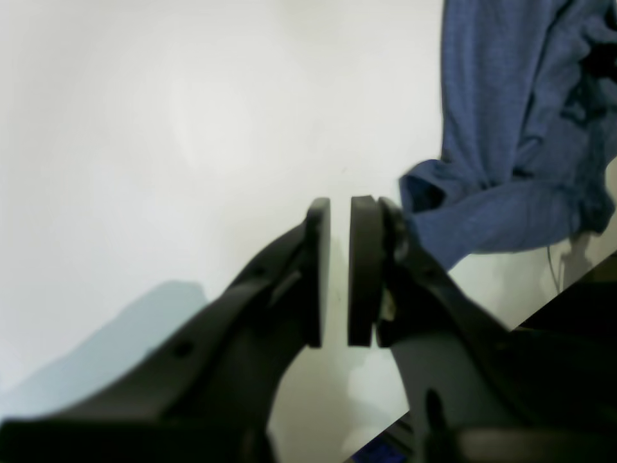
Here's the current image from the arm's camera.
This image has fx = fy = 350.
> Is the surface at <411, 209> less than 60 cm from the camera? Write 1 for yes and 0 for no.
1
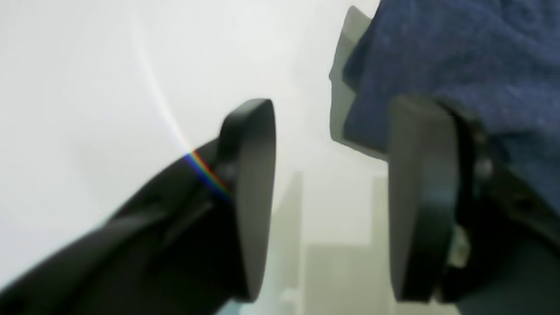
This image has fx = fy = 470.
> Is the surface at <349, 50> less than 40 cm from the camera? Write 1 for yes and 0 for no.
1
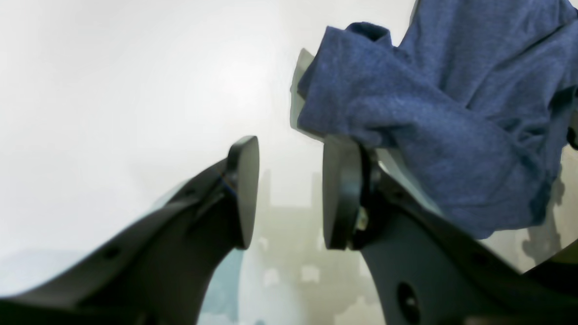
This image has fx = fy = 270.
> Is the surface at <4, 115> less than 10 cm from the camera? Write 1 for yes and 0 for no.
0
